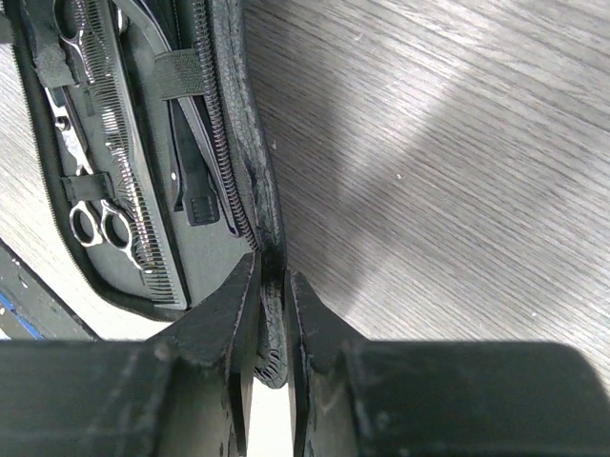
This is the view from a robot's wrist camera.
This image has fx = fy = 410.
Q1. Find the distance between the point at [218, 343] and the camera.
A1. 7.8 centimetres

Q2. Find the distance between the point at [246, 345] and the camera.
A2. 9.0 centimetres

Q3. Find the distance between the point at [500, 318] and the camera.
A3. 16.0 centimetres

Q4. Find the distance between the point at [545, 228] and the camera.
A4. 14.3 centimetres

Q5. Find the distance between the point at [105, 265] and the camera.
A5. 25.4 centimetres

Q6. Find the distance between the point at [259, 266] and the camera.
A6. 14.8 centimetres

